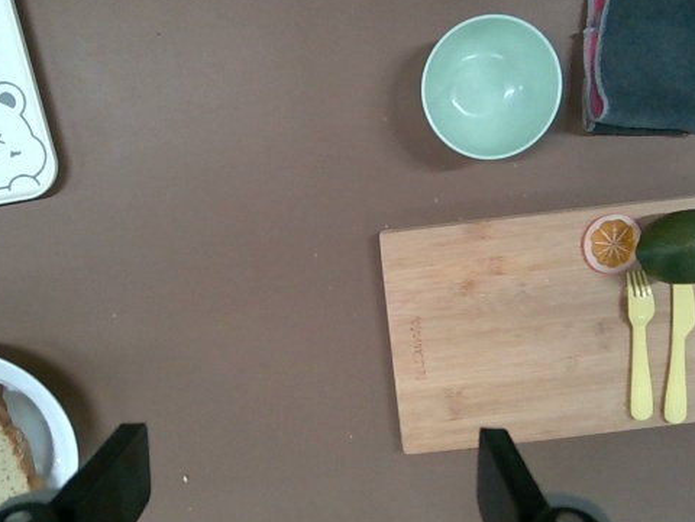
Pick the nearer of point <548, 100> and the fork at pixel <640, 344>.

Point <548, 100>

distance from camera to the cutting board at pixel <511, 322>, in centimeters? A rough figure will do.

56 centimeters

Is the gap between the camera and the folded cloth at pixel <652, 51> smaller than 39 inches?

Yep

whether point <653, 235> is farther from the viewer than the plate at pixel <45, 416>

Nope

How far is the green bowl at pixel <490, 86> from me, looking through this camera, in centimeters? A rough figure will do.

51 centimeters

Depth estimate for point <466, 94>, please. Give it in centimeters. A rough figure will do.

51 centimeters

